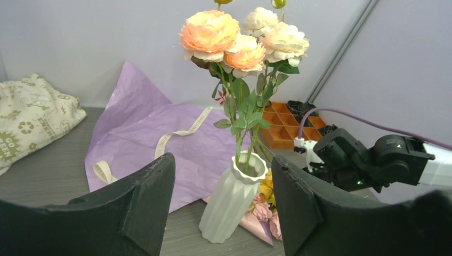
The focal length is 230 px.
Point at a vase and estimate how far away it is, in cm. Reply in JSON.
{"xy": [237, 185], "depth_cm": 41.3}
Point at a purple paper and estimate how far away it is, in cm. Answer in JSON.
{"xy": [142, 117], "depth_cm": 76.8}
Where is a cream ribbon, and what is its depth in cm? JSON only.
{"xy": [101, 168], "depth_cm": 55.7}
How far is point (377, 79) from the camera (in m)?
0.858
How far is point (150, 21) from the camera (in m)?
0.661
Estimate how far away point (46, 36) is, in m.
0.593
